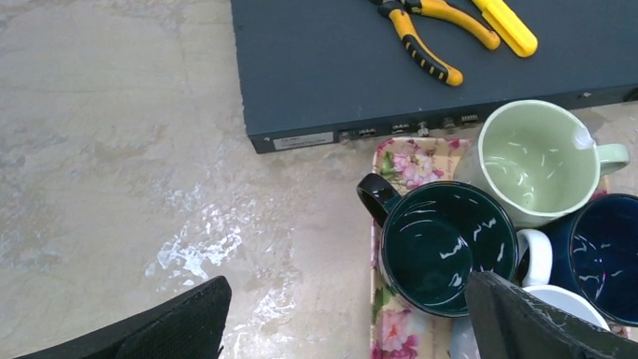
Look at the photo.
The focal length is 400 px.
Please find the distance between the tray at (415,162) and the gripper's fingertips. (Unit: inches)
9.0 in
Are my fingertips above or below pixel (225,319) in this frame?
above
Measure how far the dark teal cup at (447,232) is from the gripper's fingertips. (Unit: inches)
7.6 in
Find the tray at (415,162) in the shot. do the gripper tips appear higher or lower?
lower
